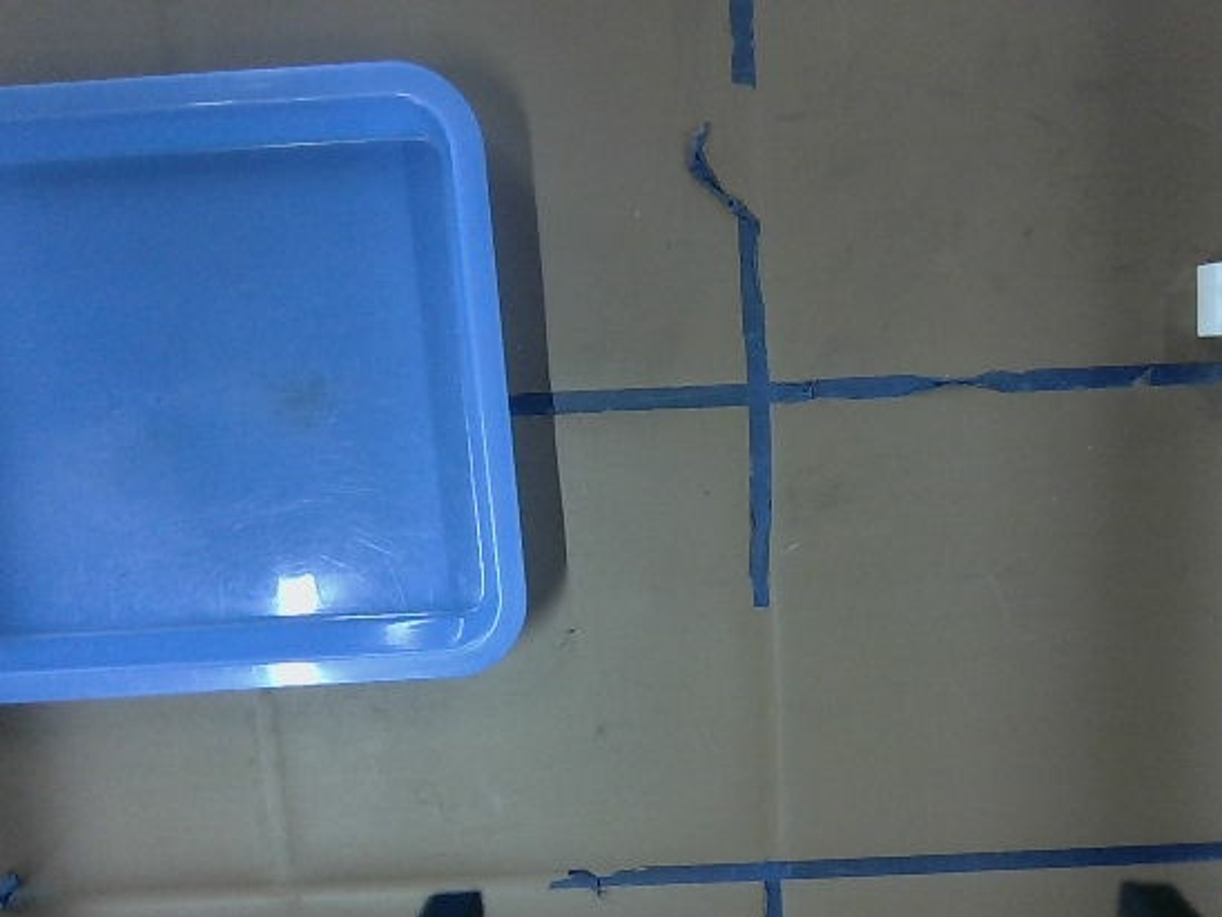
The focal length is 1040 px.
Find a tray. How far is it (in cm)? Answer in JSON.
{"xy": [248, 380], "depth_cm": 47.8}
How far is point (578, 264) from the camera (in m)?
0.469
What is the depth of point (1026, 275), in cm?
47.2
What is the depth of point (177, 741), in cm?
51.2
